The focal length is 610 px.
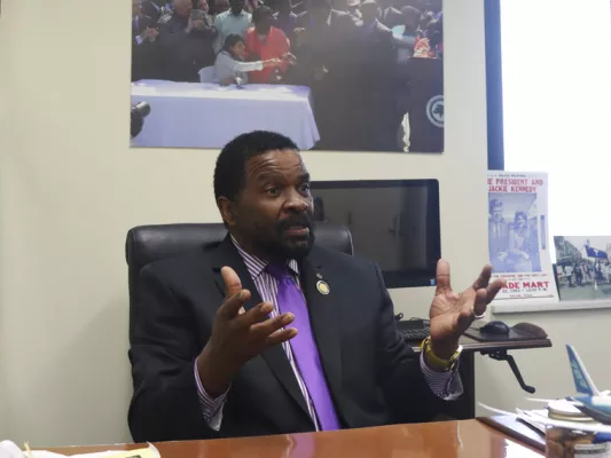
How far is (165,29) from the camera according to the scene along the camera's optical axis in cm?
234

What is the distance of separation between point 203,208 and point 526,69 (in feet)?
5.52

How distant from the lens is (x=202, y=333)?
4.26ft

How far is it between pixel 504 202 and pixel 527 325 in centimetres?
83

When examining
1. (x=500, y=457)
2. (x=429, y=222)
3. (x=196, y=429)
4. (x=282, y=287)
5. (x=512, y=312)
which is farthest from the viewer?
(x=512, y=312)

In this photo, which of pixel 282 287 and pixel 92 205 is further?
pixel 92 205

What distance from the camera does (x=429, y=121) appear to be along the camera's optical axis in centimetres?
253

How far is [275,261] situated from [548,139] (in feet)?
6.50

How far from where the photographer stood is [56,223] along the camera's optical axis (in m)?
2.28

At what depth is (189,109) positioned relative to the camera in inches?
92.7

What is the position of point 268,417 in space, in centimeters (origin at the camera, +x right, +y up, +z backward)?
(-7, -38, -124)

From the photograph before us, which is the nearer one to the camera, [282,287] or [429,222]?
[282,287]

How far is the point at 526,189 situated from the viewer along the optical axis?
2.71 m

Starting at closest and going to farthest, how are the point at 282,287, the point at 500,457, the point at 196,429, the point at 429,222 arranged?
the point at 500,457 < the point at 196,429 < the point at 282,287 < the point at 429,222

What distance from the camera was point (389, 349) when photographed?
147cm

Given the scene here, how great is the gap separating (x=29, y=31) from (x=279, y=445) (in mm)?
1944

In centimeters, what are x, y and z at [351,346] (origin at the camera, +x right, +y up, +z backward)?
(10, -27, -138)

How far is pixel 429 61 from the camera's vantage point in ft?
8.32

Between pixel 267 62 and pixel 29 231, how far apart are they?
108 centimetres

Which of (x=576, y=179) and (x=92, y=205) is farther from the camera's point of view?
(x=576, y=179)

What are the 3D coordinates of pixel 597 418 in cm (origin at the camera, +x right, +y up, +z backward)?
(44, -28, -89)

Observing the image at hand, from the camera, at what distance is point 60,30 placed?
2.30 metres

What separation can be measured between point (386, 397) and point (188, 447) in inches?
24.3
